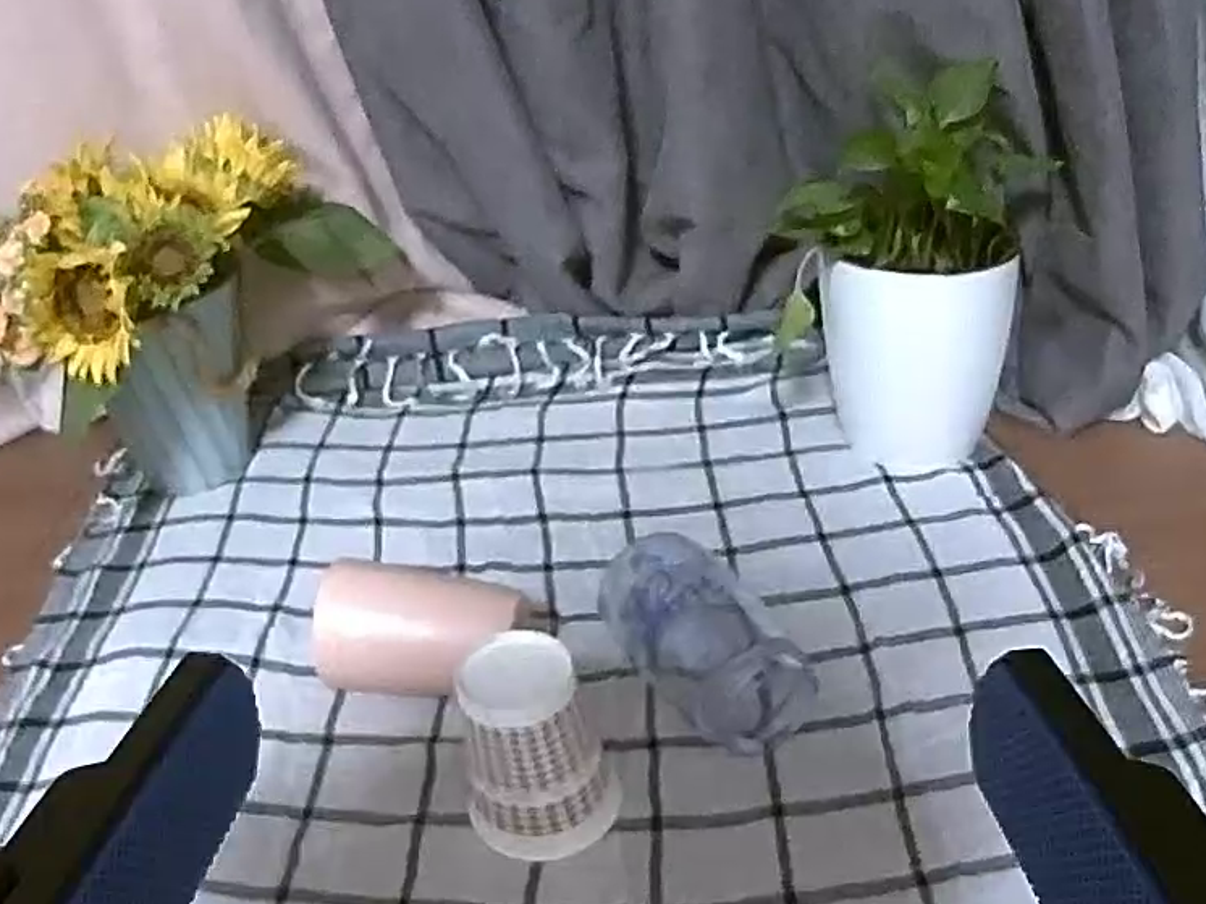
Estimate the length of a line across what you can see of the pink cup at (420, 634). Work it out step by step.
True size ~ 7.0 cm
Edges: (415, 696), (427, 567)
Size in pixels = sqrt((427 - 415)**2 + (696 - 567)**2) = 130 px
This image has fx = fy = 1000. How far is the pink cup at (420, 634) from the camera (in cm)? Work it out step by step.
Depth = focal length * true size / size in pixels = 1000 * 7.0 / 130 = 53.8 cm
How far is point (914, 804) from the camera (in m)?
0.427
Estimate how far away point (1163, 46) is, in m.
0.568
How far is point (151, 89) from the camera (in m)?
0.736
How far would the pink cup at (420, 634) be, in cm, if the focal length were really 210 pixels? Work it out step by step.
Depth = focal length * true size / size in pixels = 210 * 7.0 / 130 = 11.3 cm
